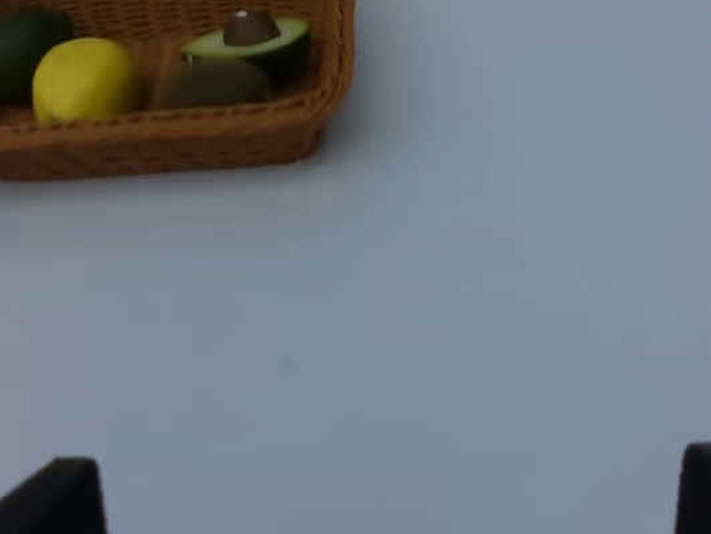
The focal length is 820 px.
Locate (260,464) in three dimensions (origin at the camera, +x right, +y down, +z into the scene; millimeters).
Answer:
(-49, 101, 420)

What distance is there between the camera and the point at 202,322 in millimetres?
485

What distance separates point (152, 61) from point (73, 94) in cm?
13.5

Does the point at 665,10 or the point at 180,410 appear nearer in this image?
the point at 180,410

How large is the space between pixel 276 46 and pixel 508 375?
0.290 meters

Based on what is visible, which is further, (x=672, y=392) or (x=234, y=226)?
(x=234, y=226)

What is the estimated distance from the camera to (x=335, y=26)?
0.565 m

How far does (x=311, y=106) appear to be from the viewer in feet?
1.658

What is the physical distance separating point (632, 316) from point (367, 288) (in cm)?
15.1

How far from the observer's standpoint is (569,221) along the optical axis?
1.647ft

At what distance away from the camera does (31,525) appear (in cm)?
9.9

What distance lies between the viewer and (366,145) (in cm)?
56.8

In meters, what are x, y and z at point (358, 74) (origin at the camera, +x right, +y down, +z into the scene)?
(0.002, -0.144, 0.619)

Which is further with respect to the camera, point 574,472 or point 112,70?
point 112,70

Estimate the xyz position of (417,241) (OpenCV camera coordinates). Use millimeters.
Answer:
(38, -16, 506)

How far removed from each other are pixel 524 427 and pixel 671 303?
0.115 metres

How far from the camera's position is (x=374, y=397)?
0.438 metres

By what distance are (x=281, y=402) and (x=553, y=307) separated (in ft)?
0.529

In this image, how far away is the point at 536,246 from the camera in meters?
0.492

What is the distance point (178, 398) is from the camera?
0.451 m

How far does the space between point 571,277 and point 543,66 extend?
198 mm
